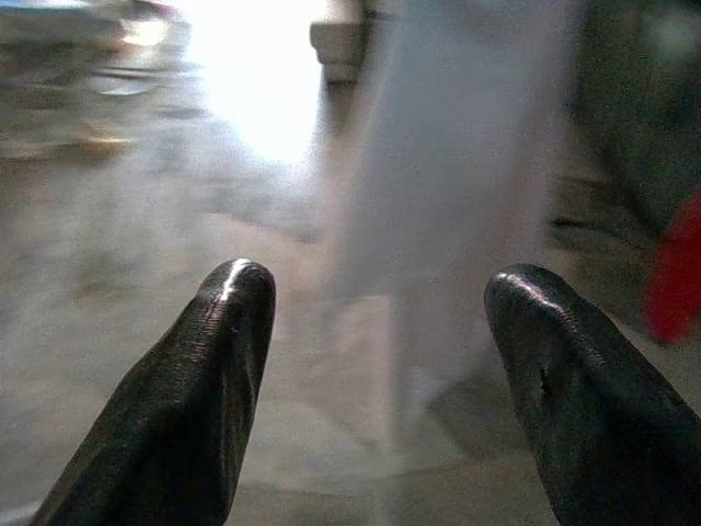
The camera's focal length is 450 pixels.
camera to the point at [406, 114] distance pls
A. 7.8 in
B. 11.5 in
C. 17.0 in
B
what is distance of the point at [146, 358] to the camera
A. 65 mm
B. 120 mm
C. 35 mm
A
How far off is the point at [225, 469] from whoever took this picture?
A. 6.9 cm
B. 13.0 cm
A
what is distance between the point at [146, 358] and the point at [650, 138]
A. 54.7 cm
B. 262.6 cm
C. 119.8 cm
C
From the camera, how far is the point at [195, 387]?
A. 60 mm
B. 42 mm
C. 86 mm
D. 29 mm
A
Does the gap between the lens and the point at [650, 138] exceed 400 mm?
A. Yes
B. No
A
